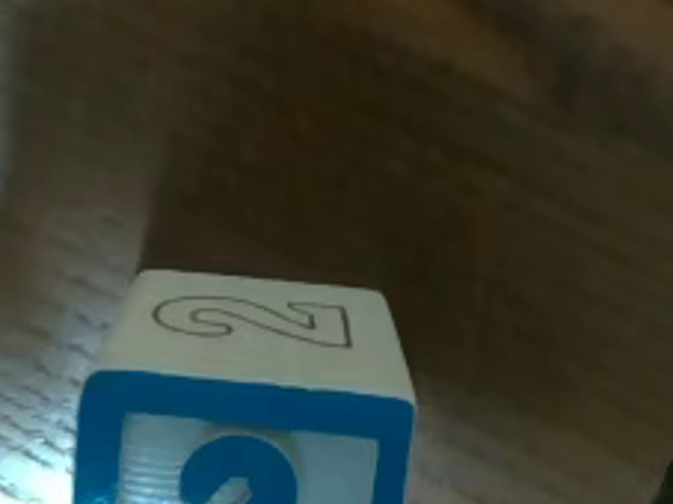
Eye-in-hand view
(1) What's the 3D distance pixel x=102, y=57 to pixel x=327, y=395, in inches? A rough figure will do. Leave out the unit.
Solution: 2
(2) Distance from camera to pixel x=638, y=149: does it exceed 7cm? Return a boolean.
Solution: True
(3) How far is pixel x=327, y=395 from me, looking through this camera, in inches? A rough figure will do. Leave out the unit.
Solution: 3
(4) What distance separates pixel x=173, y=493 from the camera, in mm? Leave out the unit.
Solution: 86
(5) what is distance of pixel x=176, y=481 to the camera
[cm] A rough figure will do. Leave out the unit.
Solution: 9
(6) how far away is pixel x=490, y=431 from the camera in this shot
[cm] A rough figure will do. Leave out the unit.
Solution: 12
